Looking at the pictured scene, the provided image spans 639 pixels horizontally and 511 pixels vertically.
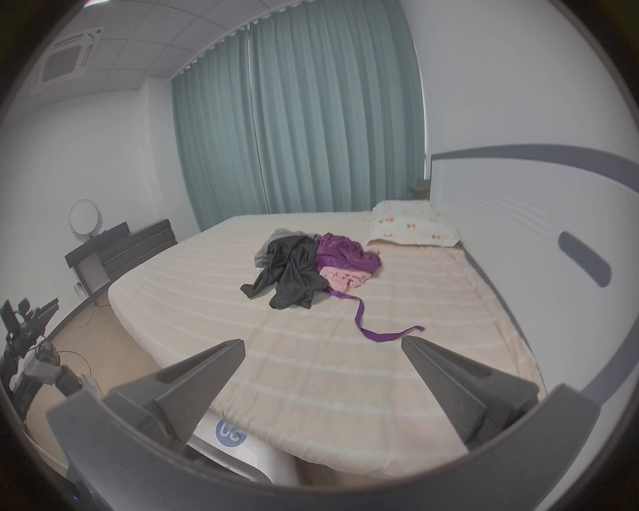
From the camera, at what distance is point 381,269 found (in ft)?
2.018

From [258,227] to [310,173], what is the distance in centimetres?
82.2

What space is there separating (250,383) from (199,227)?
10.314 feet

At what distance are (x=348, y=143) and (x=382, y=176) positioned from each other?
447mm

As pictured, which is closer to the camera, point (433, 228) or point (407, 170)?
point (433, 228)

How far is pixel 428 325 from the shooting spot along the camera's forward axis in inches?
14.63

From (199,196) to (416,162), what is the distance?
295.0 centimetres

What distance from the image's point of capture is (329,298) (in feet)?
1.687

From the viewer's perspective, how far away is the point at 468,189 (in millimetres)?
573

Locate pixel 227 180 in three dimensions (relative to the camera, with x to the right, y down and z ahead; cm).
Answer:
(-121.2, -99.3, 200.7)

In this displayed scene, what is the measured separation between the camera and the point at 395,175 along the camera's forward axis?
1472 millimetres

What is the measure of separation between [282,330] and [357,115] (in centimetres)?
174.1

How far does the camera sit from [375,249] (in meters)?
0.755

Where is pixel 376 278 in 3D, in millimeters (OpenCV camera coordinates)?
(196, 77, 567)

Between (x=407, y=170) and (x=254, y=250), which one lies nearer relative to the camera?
(x=254, y=250)

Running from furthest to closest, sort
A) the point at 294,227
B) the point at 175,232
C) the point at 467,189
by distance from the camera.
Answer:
the point at 175,232, the point at 294,227, the point at 467,189

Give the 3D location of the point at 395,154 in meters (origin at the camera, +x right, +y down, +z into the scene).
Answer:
(0.699, -0.930, 1.369)

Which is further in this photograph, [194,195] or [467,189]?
[194,195]

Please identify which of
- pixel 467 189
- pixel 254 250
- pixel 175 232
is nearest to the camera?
pixel 467 189

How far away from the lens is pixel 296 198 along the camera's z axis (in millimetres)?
1847

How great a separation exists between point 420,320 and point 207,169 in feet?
9.260

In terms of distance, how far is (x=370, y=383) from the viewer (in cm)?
27.9

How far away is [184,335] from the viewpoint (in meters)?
0.410
